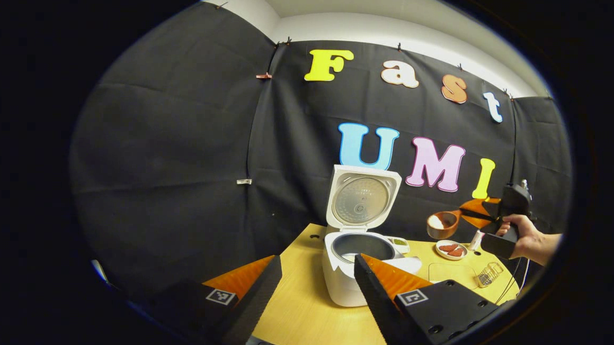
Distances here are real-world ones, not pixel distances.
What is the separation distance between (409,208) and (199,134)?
3.743 ft

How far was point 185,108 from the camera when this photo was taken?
505 millimetres

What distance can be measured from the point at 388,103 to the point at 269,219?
1076 millimetres

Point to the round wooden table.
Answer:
(305, 309)

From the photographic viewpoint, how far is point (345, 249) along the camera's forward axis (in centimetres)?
53.1

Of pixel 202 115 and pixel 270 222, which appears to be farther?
pixel 270 222

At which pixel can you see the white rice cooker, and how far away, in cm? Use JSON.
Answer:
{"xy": [347, 275], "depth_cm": 29.2}

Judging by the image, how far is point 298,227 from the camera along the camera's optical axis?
1009 mm

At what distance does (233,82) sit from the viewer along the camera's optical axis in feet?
2.31

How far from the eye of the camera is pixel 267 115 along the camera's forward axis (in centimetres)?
95.7

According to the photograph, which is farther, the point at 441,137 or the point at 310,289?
the point at 441,137

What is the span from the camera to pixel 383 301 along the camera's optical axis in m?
0.06

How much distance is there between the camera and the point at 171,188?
0.51 metres

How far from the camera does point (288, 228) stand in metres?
1.02

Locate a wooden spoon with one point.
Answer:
(442,224)

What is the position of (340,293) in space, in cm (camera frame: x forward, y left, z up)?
(30.8, -7.7, -33.5)

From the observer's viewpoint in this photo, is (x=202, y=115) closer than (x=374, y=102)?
Yes

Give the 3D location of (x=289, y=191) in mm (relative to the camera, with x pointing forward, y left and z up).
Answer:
(1000, 105, -127)

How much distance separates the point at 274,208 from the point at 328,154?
50.3 cm

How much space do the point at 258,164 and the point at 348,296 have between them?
0.88 metres
